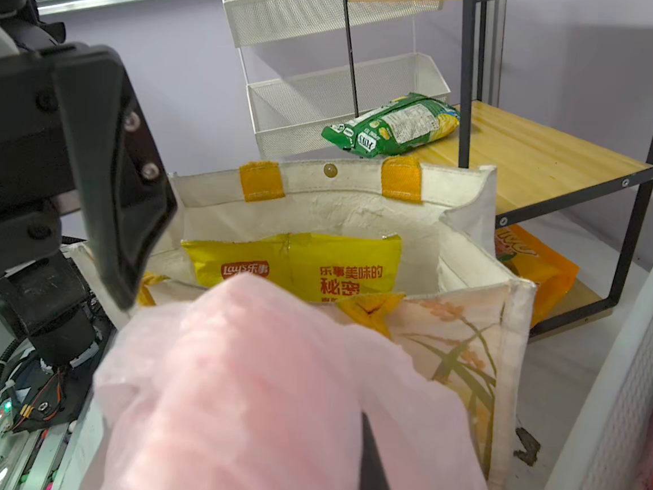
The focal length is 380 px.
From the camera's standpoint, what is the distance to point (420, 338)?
0.227 meters

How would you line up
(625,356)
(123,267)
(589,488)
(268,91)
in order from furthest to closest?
(268,91) > (625,356) > (589,488) > (123,267)

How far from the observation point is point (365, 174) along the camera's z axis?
347 mm

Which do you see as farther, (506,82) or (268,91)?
(506,82)

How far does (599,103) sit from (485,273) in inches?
19.35

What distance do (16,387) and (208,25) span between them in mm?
564

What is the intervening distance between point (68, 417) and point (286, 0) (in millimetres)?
555

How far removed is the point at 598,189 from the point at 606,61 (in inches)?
11.62

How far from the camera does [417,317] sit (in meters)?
0.210

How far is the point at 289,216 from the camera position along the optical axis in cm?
38.3

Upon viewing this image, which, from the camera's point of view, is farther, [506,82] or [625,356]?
[506,82]

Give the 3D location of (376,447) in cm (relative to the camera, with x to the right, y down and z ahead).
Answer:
(1.1, 4.0, 8.3)

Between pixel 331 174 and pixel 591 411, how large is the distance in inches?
10.32

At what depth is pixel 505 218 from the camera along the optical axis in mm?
324

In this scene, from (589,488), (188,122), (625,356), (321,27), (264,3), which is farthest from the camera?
(188,122)

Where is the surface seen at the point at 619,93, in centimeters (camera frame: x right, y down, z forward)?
(40.2, -19.4, 49.8)

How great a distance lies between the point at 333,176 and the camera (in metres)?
0.365

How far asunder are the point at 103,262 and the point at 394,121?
0.408m

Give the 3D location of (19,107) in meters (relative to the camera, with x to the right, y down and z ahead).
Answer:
(-0.101, -0.043, 0.125)

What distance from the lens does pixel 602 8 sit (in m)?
0.492

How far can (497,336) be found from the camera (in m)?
0.215

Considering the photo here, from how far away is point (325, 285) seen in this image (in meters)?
0.314

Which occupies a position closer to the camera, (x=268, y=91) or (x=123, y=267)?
(x=123, y=267)
